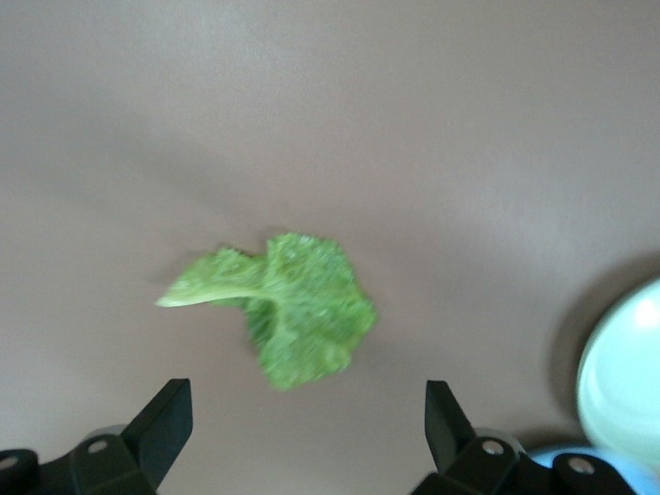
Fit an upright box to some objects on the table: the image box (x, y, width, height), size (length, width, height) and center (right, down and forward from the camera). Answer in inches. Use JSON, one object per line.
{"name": "green lettuce leaf", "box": [157, 233, 220, 157], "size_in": [5.9, 4.7, 1.0], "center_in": [-1.5, 1.7, 13.1]}

